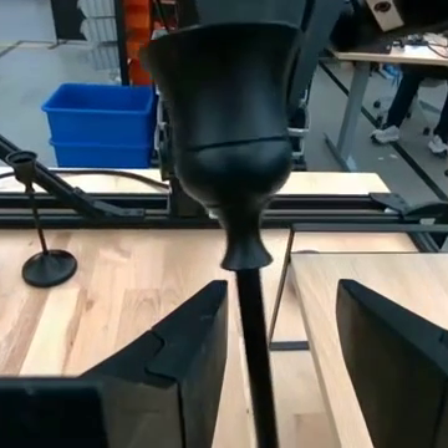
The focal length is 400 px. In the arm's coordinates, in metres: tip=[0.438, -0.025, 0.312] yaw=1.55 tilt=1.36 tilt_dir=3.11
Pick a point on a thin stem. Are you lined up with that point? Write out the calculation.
Thin stem: at (252, 349)
Going straight down, the gripper lands at: (280, 295)
Error right in the image ~ -0.008 m
Error up in the image ~ -0.017 m
Image right, in the arm's axes = (cos(yaw), sin(yaw)) = (cos(1.55), sin(1.55)) = (0.021, 1.000)
Image up, in the arm's axes = (-sin(yaw), cos(yaw)) = (-1.000, 0.021)
Move = error right * image right + error up * image up = -0.008 * (0.021, 1.000) + (-0.017) * (-1.000, 0.021) = (0.017, -0.008) m
Goal = tip + move = (0.438, -0.025) + (0.017, -0.008) = (0.455, -0.033) m
Length of the move = sqrt(0.017**2 + (-0.008)**2) = 0.019 m
Lined up (within 0.02 m)? 0.019 < 0.02, so yes
